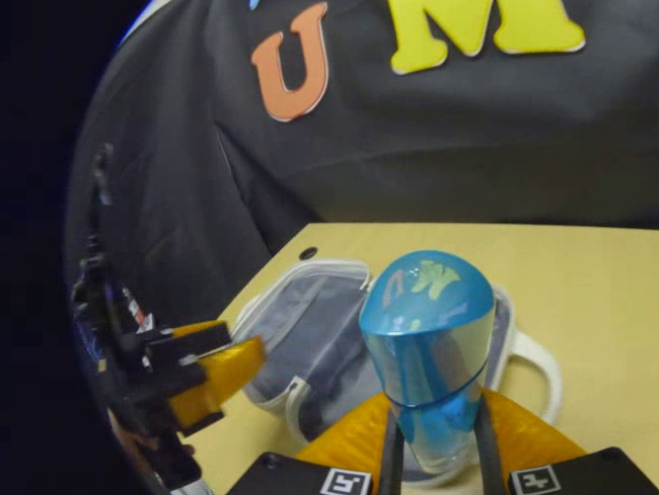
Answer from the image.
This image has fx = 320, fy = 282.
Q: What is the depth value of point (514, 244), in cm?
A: Close to 53.0 cm.
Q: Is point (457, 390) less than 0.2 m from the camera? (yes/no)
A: Yes.
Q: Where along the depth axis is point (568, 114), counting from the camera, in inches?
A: Estimated at 14.2 in.
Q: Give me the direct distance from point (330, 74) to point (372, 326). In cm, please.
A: Close to 71.2 cm.
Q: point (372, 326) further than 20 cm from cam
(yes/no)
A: No.
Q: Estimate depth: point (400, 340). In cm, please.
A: I'd estimate 7.6 cm.
